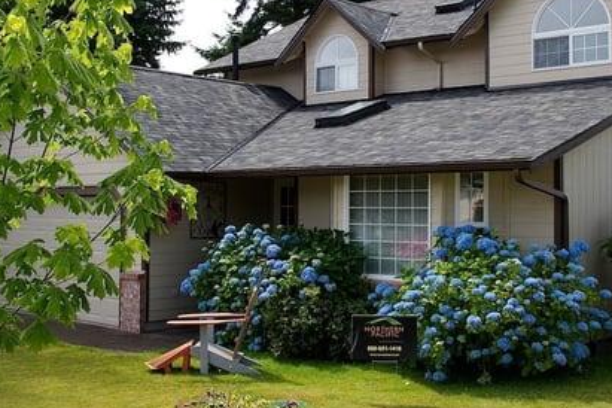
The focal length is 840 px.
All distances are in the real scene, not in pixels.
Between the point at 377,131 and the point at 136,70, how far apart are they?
20.1 feet

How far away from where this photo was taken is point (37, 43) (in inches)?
174

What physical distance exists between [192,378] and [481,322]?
139 inches

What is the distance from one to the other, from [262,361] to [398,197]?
132 inches

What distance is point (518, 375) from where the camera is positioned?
10.0m

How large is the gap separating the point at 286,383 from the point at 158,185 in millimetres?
5673

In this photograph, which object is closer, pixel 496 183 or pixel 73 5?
pixel 73 5

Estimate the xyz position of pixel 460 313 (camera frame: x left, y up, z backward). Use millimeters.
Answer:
(-1788, -1263, -9677)

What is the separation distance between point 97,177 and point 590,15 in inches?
352

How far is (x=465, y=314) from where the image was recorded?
9715 millimetres

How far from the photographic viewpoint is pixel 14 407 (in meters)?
8.90

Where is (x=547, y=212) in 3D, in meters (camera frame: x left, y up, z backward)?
(-3.28, -0.11, -11.28)

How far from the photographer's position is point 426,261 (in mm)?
12009

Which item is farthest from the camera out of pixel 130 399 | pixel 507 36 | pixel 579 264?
pixel 507 36

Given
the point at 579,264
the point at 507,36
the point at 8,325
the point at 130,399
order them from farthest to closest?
the point at 507,36, the point at 579,264, the point at 130,399, the point at 8,325

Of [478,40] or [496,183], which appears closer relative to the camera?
[496,183]

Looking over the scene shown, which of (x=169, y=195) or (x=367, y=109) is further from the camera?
(x=367, y=109)

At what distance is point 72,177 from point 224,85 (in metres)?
14.3

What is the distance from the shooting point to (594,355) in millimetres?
11245

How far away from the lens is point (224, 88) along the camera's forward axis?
62.2 feet

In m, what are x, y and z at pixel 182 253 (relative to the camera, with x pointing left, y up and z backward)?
(2.14, -0.86, -14.73)

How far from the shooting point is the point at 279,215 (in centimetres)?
1608

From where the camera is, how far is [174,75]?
18.7 metres
